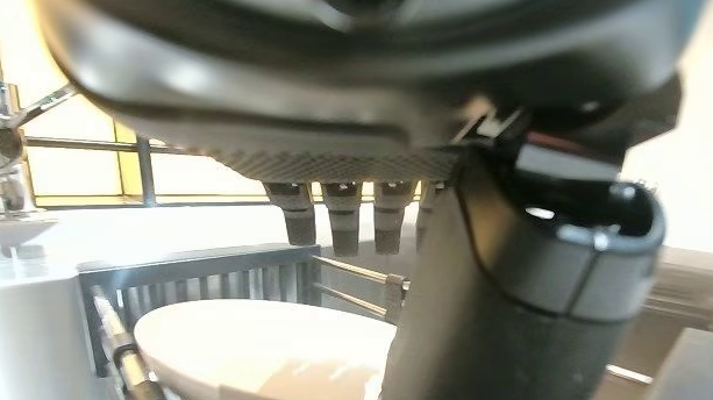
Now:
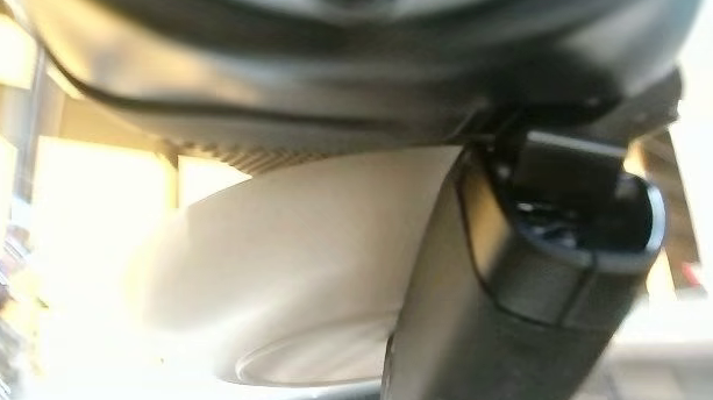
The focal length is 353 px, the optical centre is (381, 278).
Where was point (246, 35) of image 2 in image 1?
on the gripper
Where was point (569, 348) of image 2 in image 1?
on the gripper
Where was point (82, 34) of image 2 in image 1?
on the gripper
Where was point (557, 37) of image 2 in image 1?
on the gripper
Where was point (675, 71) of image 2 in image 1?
on the gripper
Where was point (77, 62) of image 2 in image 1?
on the gripper
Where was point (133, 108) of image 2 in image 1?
on the gripper
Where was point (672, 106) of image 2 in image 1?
on the gripper
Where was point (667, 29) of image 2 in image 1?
on the gripper
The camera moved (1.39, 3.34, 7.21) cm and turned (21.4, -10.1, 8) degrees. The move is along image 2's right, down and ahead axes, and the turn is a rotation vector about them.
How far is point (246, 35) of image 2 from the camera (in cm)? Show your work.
Match in image 1: it moves with the camera, so can't triangulate
Depth by eye ~ 4.3 cm
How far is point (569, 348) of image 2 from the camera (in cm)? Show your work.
Match in image 1: it moves with the camera, so can't triangulate
Depth by eye ~ 5.4 cm
